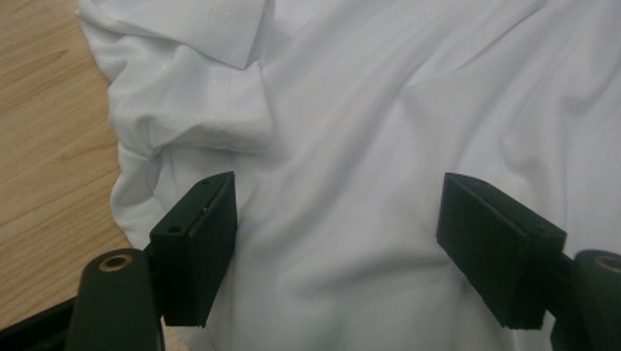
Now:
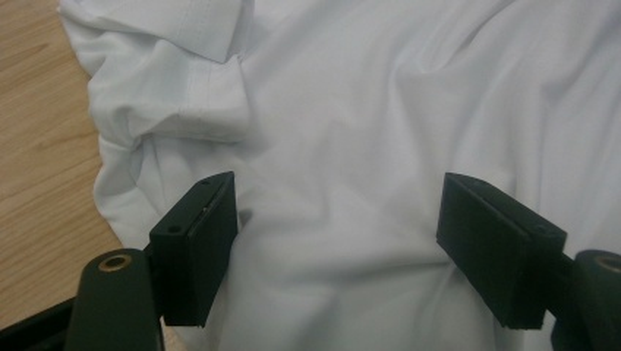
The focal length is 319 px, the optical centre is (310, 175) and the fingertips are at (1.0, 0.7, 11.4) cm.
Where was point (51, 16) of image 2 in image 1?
[70, 22]
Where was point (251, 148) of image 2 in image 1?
[271, 159]
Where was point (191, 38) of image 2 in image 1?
[211, 44]
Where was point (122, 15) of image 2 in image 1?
[142, 19]
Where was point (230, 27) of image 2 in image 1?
[254, 34]
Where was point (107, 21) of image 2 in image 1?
[127, 25]
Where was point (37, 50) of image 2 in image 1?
[56, 57]
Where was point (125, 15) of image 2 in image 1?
[145, 19]
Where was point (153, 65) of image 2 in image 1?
[174, 71]
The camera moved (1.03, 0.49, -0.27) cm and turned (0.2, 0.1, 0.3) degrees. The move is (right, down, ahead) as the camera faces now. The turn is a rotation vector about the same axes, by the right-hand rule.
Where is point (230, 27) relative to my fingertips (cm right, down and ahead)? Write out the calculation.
In image 1: (254, 34)
Lens distortion: small
With the camera's turn undone = (254, 34) rotated by (-0.2, -0.1, -0.3) degrees = (253, 36)
Disparity in x = 253 - 230 = 23 px
Pixels from centre = 253 - 310 = -57 px
Depth = (focal length × move right - pixels from centre × move ahead) / disparity = (319 × 1.03 - (-57) × (-0.27)) / 23 = (328.57 - 15.39) / 23 = 313.18 / 23 = 13.6 cm
Right of the camera = (x - centre x) × depth / focal length = (230 - 310) × 13.6 / 319 = -3.4 cm
Down from the camera = (y - centre y) × depth / focal length = (27 - 175) × 13.6 / 319 = -6.3 cm
Offset = (right, down, depth) - fingertips = (-3.4, -6.3, 13.6) - (1.0, 0.7, 11.4) = (-4.4, -7.0, 2.2) cm
If I closed now, would that point be between the fingertips? no
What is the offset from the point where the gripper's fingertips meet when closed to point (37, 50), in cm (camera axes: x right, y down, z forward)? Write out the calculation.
In image 1: (56, 57)
Lens distortion: small
With the camera's turn undone = (56, 57) rotated by (-0.2, -0.1, -0.3) degrees = (55, 59)
Disparity in x = 55 - 37 = 18 px
Pixels from centre = 55 - 310 = -255 px
Depth = (focal length × move right - pixels from centre × move ahead) / disparity = (319 × 1.03 - (-255) × (-0.27)) / 18 = (328.57 - 68.85) / 18 = 259.72 / 18 = 14.4 cm
Right of the camera ≈ -12.5 cm
Down from the camera ≈ -5.7 cm
Offset = (right, down, depth) - fingertips = (-12.5, -5.7, 14.4) - (1.0, 0.7, 11.4) = (-13.5, -6.4, 3.0) cm
If I closed now, would that point be between the fingertips? no
